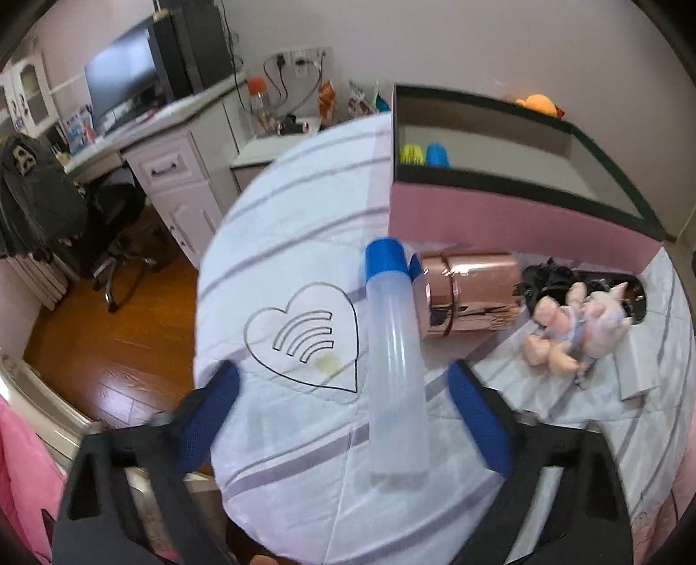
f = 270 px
Q: In this picture, how far from the camera is pixel 192,255, in centimeters? Digits only.
A: 103.2
Q: pixel 512,117 further than 60 centimeters from cam
A: No
Q: Which is farther away in this picture, pixel 455,255 or pixel 188,150?
A: pixel 188,150
Q: What depth would a depth sensor at the camera report for pixel 453,161, in centimeters? Digits only.
A: 24.7
